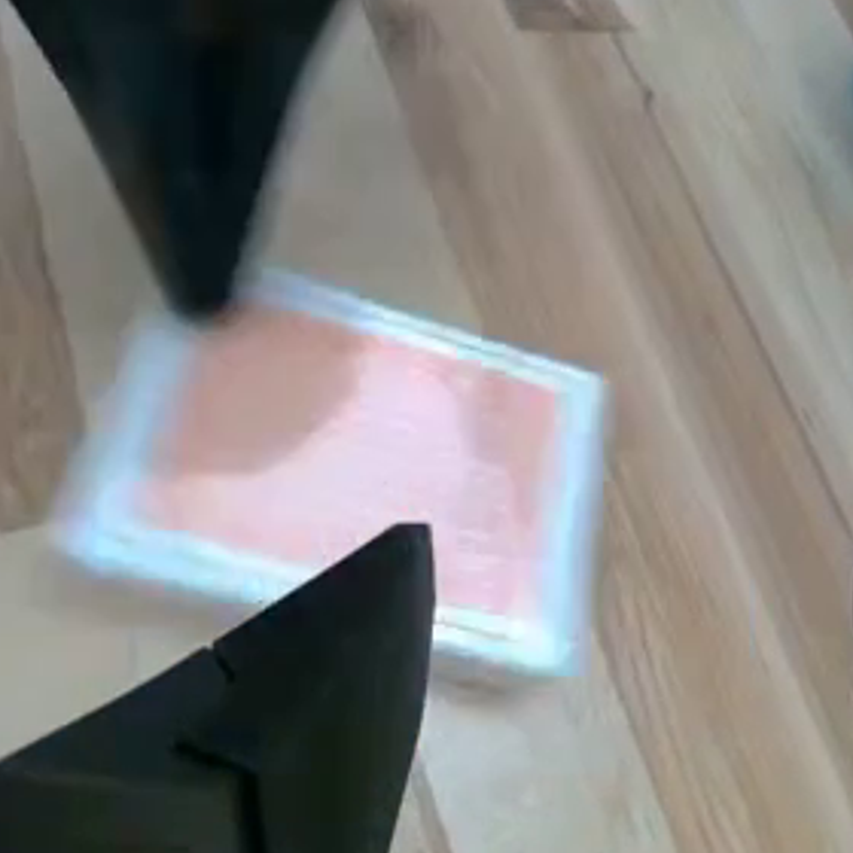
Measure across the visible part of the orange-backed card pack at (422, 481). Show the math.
Physical size ≈ 10.5 cm
Edges: (108, 402), (595, 525)
Size in the image = √((595 − 108)² + (525 − 402)²) = 502 px
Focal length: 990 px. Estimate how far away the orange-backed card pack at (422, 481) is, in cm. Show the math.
Distance from the camera = focal length × physical size ÷ size in the image = 990 × 10.5 ÷ 502 = 20.7 cm
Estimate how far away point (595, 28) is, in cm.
29.5
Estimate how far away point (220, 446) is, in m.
0.198
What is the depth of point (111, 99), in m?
0.180
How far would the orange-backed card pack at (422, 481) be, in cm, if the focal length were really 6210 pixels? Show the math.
Distance from the camera = focal length × physical size ÷ size in the image = 6210 × 10.5 ÷ 502 = 129.9 cm
